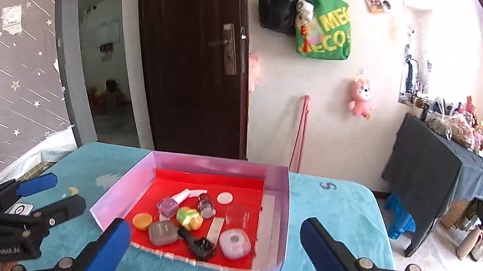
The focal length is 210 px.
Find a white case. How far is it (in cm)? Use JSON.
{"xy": [234, 244], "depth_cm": 29.7}
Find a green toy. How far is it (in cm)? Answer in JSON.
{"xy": [188, 217], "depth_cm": 34.3}
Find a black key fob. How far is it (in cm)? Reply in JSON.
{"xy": [201, 246], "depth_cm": 30.4}
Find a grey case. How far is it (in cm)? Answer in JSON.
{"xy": [162, 232], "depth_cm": 32.8}
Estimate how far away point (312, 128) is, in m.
1.26
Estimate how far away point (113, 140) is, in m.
2.55
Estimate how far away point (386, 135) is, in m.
1.07
